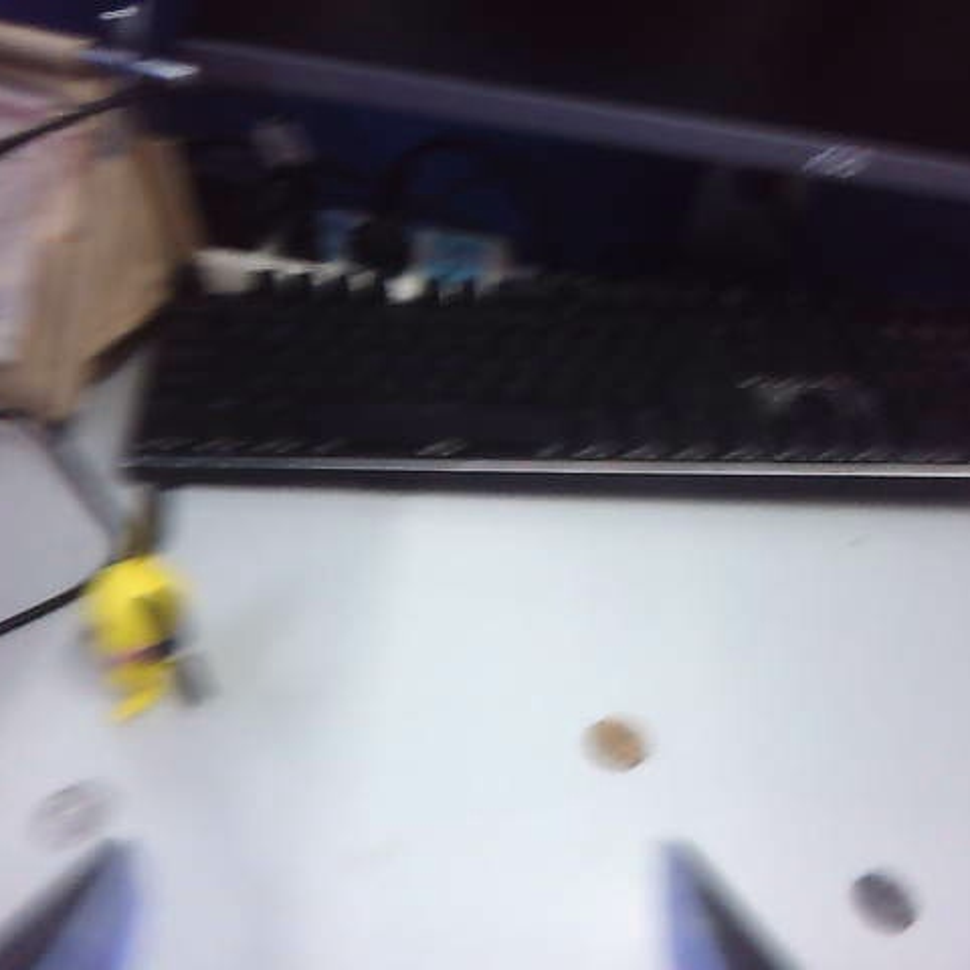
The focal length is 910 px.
Input: Along the tool's pointing axis, how far past the tip is the coin in inches?
Output: About 7 inches along the axis.
Input: How much further along its pointing direction must the tool tip go to reach the level of the doll in inches?
Output: Estimated 6 inches.
Input: Estimate the left/right move needed to align the gripper with the coin. (Unit: inches)
Output: Roughly 2 inches right for the coin.
Input: how far left or right do the fingers have to go to be in line with the doll
(Unit: inches)
Output: About 4 inches left, I think.
